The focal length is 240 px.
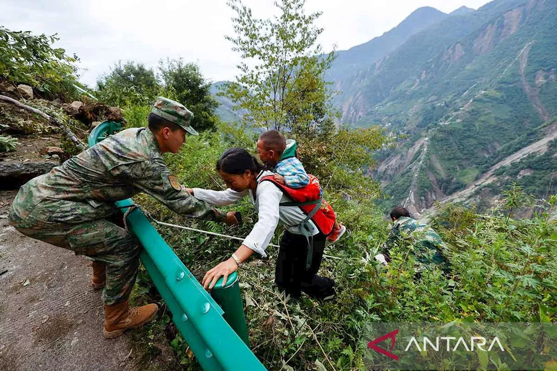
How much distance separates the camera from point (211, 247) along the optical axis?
10.2 ft

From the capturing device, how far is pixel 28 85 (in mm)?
7980

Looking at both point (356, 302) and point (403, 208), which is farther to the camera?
point (403, 208)

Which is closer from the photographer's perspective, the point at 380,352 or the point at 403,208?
the point at 380,352

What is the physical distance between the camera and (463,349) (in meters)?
1.33

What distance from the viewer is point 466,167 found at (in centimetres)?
7981

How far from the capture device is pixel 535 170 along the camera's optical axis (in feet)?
171

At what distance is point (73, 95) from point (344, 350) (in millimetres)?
12678

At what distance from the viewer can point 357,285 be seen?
2.33 meters

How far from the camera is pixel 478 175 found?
7250cm

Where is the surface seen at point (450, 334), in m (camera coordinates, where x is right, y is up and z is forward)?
(0.96, -0.83, 1.37)

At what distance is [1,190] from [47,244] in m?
2.33

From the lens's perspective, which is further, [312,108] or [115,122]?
[312,108]

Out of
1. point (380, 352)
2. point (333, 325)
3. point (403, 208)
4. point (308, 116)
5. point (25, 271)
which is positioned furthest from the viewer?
point (308, 116)

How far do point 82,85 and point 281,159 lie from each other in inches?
606

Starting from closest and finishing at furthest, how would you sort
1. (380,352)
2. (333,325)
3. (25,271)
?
(380,352) → (333,325) → (25,271)

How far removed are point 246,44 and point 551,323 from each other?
1472 cm

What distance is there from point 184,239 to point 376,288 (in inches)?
90.9

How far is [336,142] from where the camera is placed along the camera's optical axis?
48.2ft

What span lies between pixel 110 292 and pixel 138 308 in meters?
0.30

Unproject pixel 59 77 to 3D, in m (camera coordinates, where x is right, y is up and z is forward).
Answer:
(-5.36, 2.65, 5.96)

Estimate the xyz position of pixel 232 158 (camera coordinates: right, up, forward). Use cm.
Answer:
(-38, 23, 204)

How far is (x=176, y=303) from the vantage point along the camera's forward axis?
1.45m
